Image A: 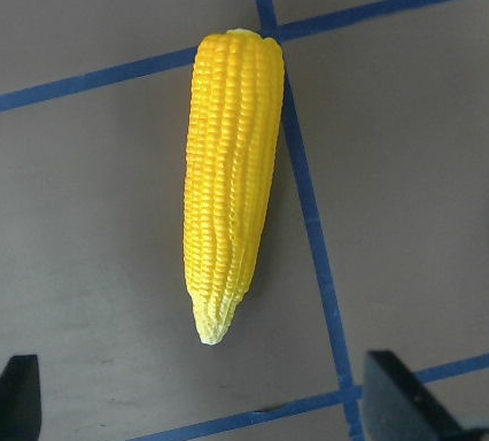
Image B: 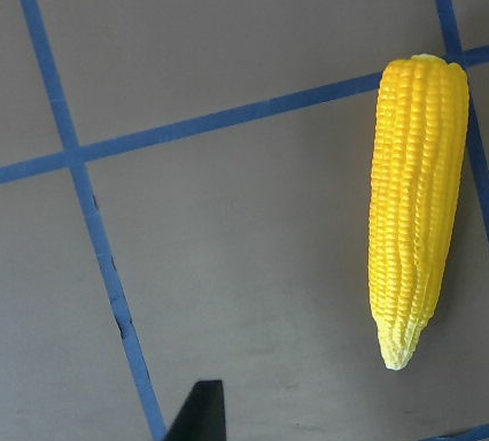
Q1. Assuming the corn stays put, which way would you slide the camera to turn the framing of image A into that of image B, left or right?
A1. left

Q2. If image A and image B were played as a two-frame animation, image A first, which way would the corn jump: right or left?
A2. right

